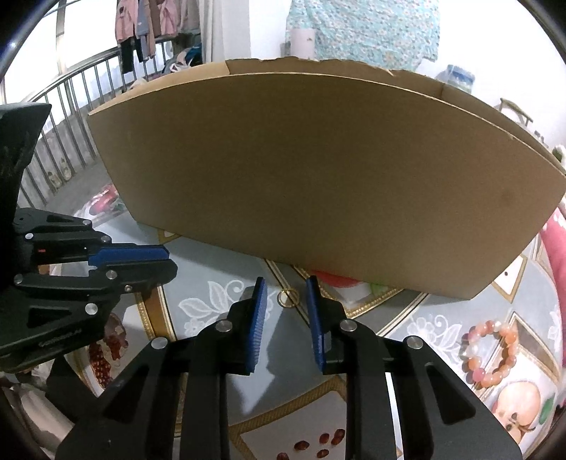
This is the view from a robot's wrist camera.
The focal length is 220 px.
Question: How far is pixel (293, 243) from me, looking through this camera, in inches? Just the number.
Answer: 4.8

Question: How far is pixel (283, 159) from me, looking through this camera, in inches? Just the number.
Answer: 3.2

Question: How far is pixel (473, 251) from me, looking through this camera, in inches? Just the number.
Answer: 3.2

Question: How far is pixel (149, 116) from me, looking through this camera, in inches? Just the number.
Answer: 3.1

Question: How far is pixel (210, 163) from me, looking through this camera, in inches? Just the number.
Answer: 3.7

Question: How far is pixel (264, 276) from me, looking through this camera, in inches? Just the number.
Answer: 5.5

